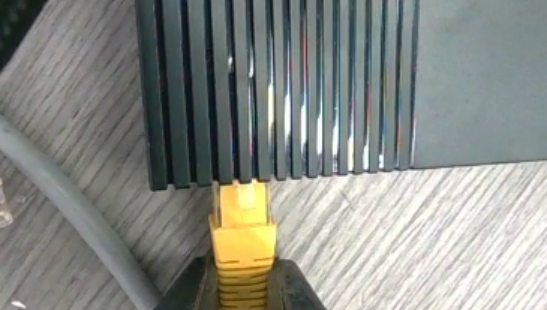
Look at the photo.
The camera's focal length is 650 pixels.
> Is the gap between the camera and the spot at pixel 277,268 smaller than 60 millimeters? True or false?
false
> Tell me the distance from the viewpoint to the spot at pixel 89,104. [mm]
138
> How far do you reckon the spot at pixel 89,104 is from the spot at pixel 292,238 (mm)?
56
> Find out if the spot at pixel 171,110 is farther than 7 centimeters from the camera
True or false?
true
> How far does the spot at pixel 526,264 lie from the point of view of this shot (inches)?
6.5
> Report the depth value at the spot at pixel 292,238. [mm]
153
